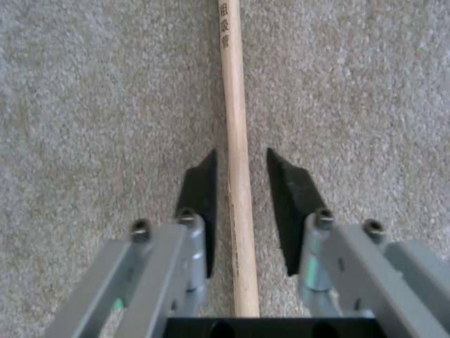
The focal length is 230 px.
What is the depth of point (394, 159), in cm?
15.4
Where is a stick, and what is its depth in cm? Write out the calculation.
Pixel: (236, 164)
Opposite edges: (228, 158), (248, 157)
Apparent size = √((248 − 228)² + (158 − 157)²) = 20 px
Actual size ≈ 1.3 cm
Depth = focal length × actual size / apparent size = 230 × 1.3 / 20 = 14.9 cm
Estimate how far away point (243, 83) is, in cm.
15.2
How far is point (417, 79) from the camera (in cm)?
15.1
